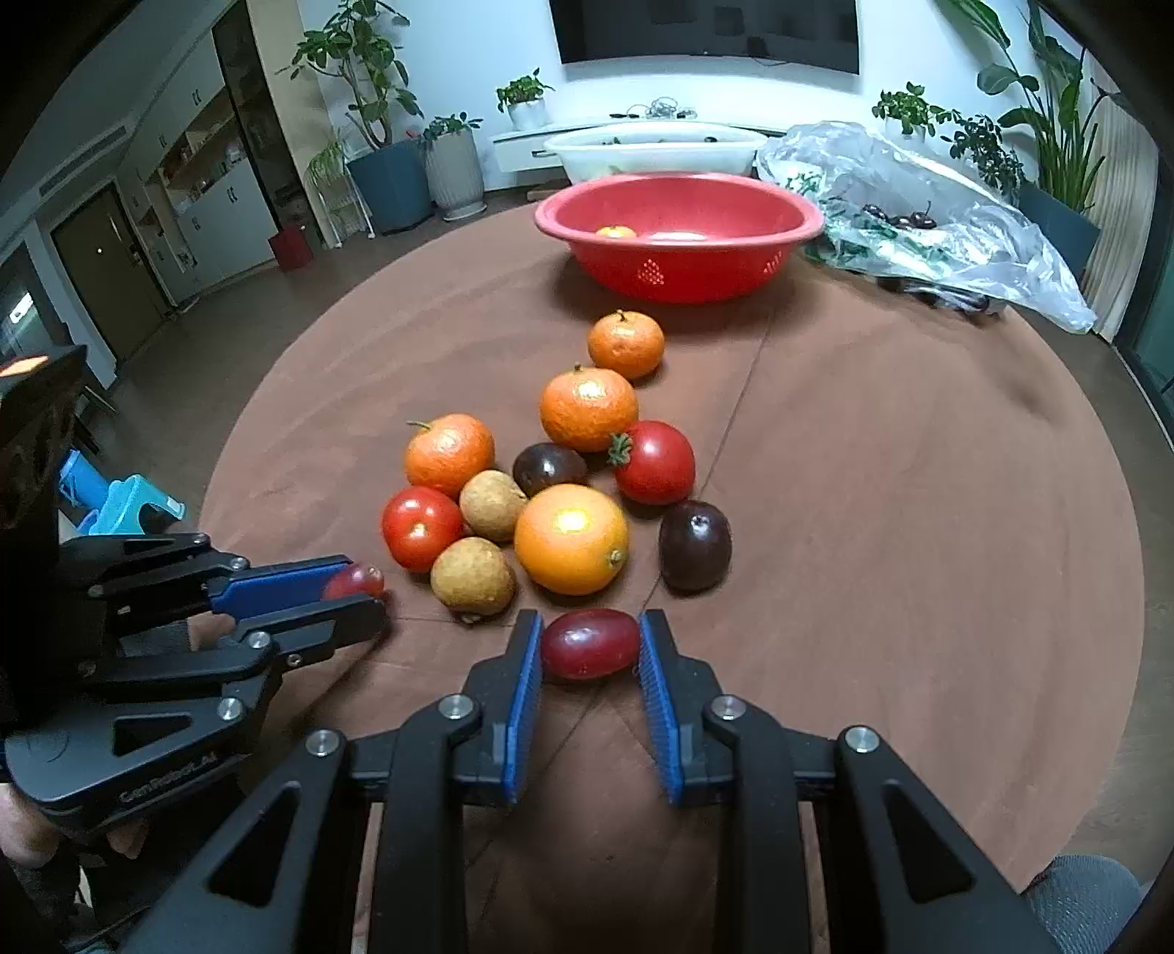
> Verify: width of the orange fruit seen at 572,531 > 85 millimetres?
no
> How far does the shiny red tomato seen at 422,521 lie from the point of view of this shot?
Estimated at 150 millimetres.
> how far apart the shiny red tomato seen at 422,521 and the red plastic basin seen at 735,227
Around 323 millimetres.
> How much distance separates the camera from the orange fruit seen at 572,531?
Approximately 135 millimetres.
